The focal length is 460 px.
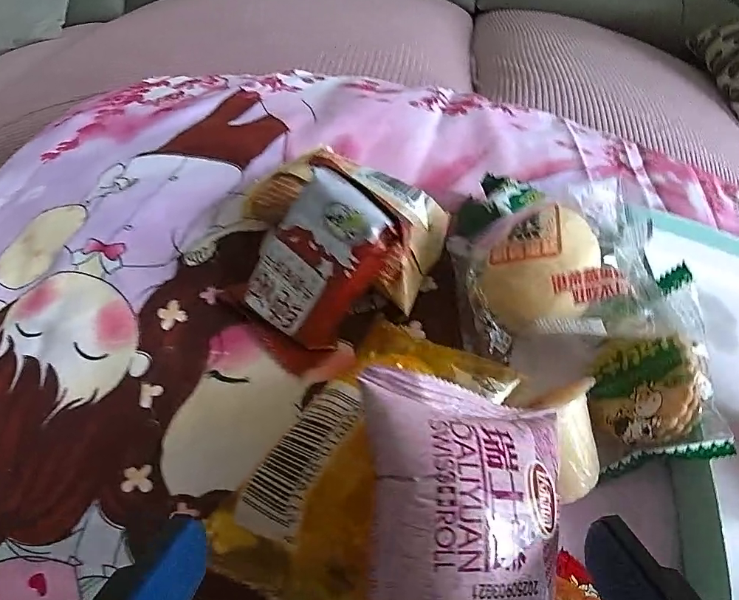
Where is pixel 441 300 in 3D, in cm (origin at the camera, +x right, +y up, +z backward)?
(3.3, 0.0, -20.5)

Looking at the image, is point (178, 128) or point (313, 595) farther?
point (178, 128)

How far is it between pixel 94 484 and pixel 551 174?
1.009ft

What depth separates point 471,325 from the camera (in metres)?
0.196

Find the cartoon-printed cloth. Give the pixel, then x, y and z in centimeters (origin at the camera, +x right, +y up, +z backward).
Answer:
(49, 355), at (-15.0, -1.7, -17.3)

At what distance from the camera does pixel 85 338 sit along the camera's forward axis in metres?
0.180

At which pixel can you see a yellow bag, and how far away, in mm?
[320,473], 112 mm

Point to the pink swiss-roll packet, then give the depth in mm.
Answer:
(461, 547), 81 mm

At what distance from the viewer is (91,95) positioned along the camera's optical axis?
429mm

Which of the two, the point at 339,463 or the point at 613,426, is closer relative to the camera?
the point at 339,463

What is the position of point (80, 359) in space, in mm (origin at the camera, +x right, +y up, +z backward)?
(-130, -20, -174)

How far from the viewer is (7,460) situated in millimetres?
139

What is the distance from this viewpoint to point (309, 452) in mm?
117

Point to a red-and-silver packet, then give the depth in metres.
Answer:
[314, 259], 0.171 metres

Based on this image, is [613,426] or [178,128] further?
[178,128]

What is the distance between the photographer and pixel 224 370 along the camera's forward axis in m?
0.178

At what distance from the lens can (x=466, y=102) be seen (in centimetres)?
33.5

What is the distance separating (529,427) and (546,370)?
0.080 m

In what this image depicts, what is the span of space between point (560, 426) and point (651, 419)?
38 mm

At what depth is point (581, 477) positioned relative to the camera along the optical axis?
0.446 feet

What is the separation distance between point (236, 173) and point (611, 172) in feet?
0.845
